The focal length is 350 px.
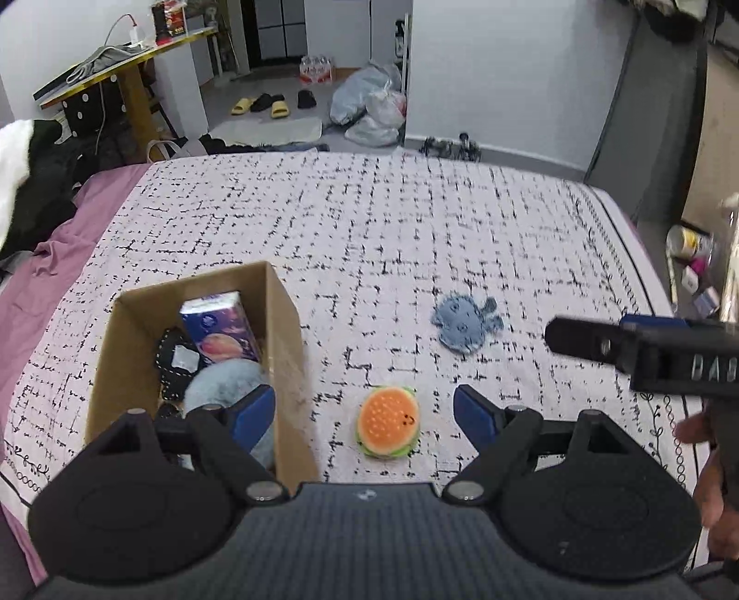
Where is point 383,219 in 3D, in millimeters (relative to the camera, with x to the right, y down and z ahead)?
(25, -120, 453)

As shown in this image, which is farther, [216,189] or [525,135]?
[525,135]

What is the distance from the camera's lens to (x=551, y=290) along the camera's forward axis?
0.375m

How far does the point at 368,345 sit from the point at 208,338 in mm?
149

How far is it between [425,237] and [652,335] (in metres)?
0.347

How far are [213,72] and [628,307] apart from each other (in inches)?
129.42

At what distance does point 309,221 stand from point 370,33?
7.640ft

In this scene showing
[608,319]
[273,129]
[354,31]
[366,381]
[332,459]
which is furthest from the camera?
[354,31]

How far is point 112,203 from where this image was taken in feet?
1.698

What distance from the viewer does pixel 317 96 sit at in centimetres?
189.6

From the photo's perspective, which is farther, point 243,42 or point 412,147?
point 243,42

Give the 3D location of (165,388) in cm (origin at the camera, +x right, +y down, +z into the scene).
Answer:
(-17.8, 7.2, 26.5)

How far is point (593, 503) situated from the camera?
0.047 meters

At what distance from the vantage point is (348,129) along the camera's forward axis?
148.9 cm

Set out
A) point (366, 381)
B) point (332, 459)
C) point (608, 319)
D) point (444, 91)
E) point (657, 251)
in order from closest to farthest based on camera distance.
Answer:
point (332, 459)
point (366, 381)
point (608, 319)
point (657, 251)
point (444, 91)

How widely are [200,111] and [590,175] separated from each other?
205.0cm

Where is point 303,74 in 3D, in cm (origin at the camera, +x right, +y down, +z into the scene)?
(-44.1, -168.1, 202.5)

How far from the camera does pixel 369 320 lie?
0.350 metres

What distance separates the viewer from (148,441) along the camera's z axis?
0.224ft

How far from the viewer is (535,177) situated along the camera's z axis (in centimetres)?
52.4

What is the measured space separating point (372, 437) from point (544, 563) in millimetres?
221

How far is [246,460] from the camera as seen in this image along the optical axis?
0.226 feet

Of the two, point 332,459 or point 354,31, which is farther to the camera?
point 354,31
